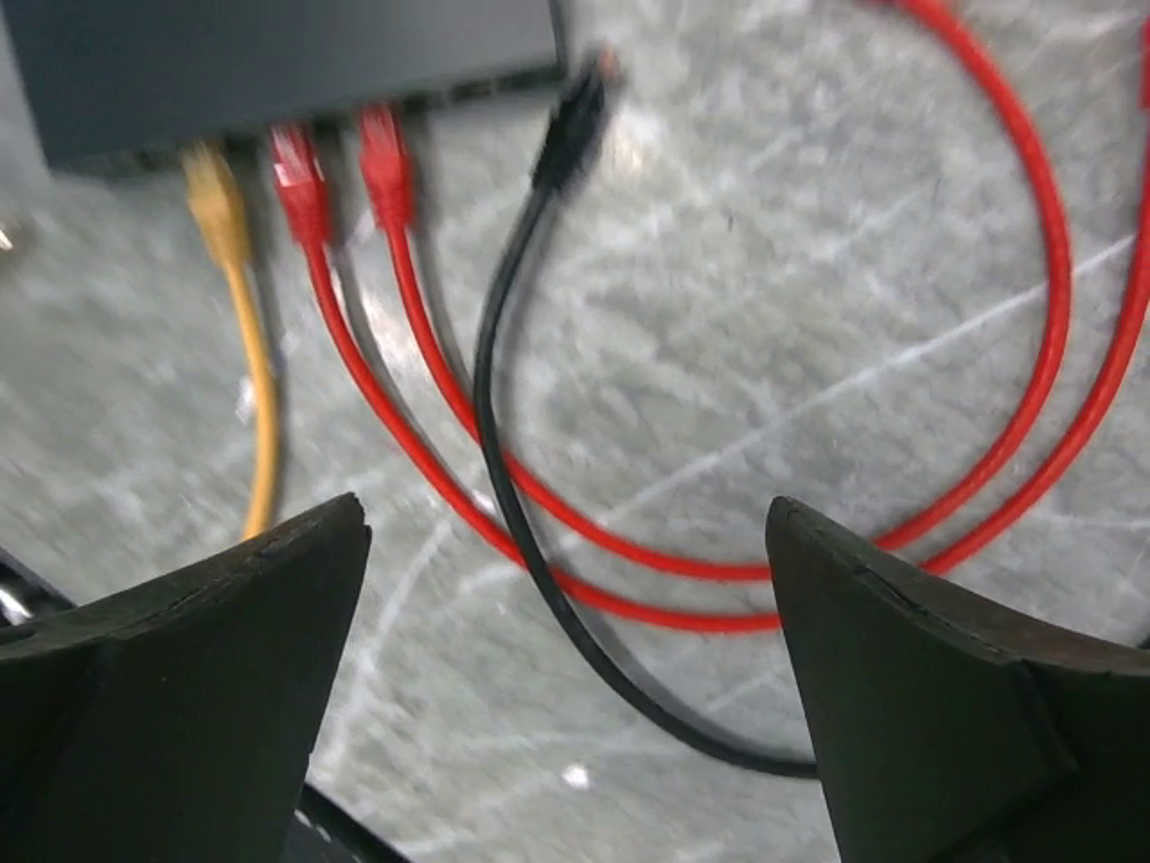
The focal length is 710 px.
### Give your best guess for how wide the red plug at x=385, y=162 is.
0.6 inches

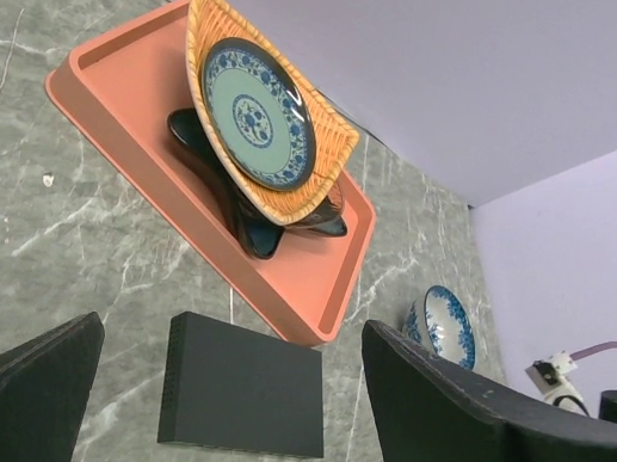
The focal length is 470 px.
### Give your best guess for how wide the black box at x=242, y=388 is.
3.8 inches

